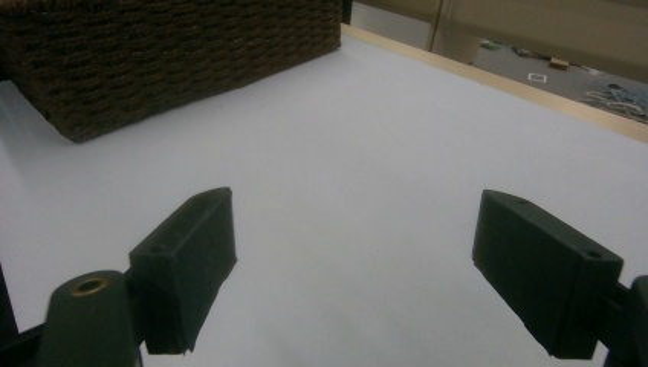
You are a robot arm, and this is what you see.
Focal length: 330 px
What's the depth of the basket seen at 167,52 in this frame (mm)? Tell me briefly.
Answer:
The depth is 333 mm.
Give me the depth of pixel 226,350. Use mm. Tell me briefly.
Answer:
It's about 181 mm away.
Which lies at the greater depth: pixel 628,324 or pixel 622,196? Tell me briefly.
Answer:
I'd go with pixel 622,196.
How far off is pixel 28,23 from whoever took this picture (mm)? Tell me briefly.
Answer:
255 mm from the camera.
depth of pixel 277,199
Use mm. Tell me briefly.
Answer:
It's 269 mm away.
